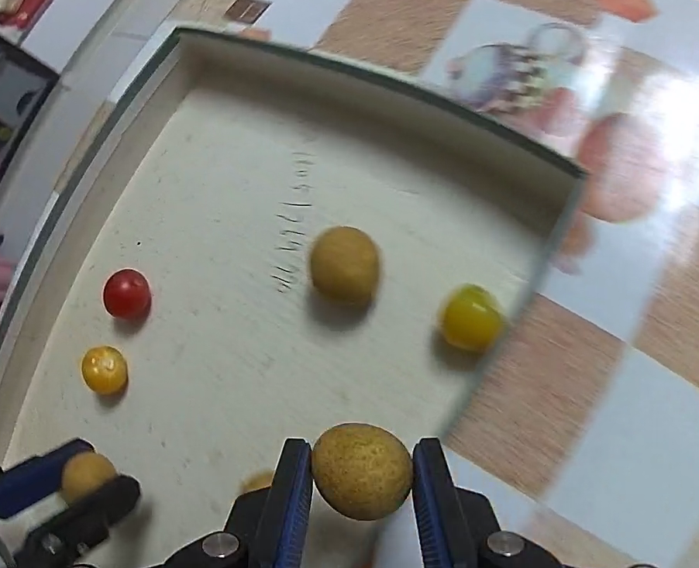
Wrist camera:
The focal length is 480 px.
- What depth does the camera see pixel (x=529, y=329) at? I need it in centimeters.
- 16.5 cm
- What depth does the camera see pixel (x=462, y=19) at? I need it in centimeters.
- 20.7 cm
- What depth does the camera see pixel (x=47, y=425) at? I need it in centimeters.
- 22.2 cm
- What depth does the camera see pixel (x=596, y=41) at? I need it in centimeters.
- 18.3 cm
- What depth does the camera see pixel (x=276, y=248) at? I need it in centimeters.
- 19.8 cm
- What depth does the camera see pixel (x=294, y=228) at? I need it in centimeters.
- 19.8 cm
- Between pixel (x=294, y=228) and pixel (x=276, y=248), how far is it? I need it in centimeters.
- 1.1 cm
